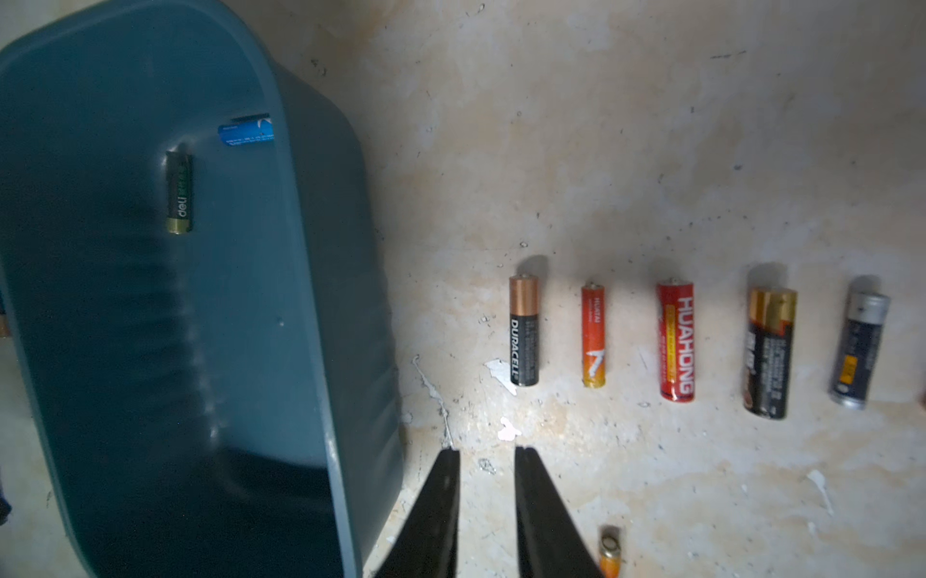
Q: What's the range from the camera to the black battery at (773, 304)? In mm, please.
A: about 126 millimeters
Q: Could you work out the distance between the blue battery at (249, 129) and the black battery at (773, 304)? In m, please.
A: about 0.251 meters
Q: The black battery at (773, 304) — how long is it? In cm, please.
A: about 4.9 centimeters
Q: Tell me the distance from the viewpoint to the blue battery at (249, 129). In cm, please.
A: about 16.9 centimeters
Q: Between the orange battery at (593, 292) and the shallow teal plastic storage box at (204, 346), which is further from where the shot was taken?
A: the shallow teal plastic storage box
